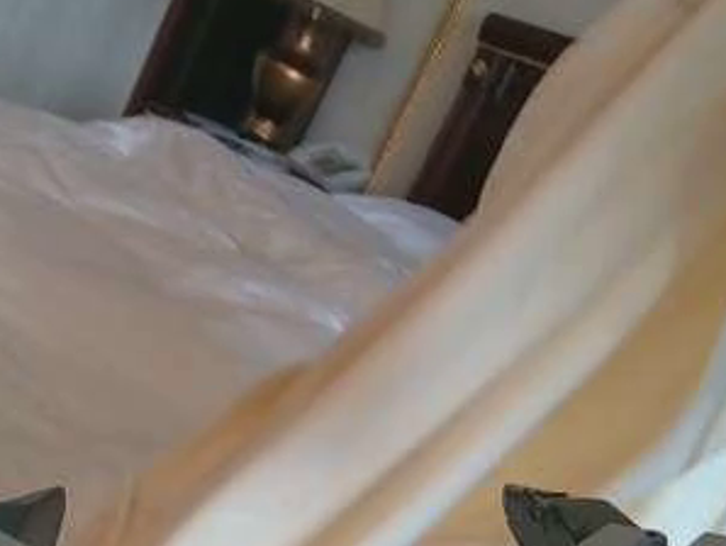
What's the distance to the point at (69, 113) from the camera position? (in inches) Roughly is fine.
153

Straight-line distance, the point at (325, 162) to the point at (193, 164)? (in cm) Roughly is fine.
98

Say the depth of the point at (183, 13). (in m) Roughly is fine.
3.89

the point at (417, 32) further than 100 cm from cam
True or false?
True.

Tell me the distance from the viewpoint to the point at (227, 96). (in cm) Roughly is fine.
405

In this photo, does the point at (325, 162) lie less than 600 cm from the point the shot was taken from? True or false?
True.

